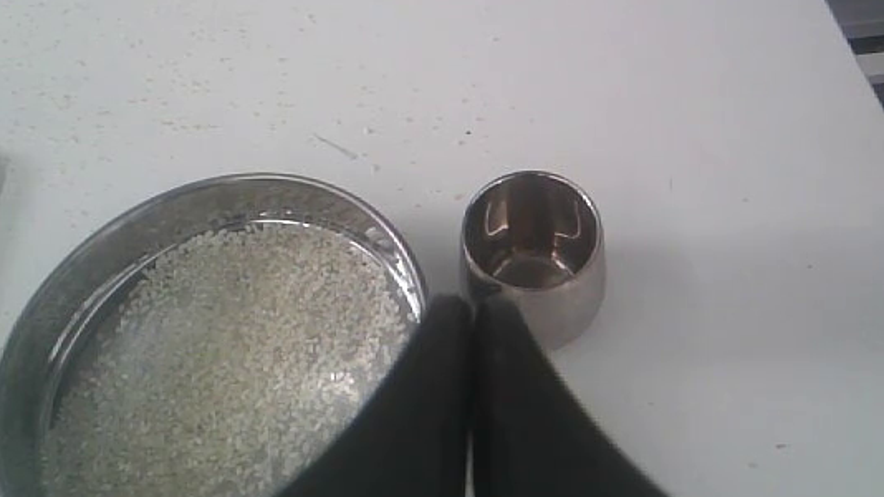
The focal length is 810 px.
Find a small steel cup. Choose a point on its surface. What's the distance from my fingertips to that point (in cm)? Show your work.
Where the fingertips would meet: at (469, 356), depth: about 12.0 cm
Small steel cup: at (532, 234), depth: about 43.5 cm
Ahead = object depth - fingertip depth = 43.5 - 12.0 = 31.5 cm
Right of the fingertips: about 3.2 cm
Down from the fingertips: about 1.9 cm
Total distance = sqrt(ahead^2 + right^2 + down^2) = sqrt(31.5^2 + 3.2^2 + 1.9^2) = 31.7 cm
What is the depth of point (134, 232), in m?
0.453
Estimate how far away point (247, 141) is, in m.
0.536
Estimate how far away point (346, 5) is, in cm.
61.3
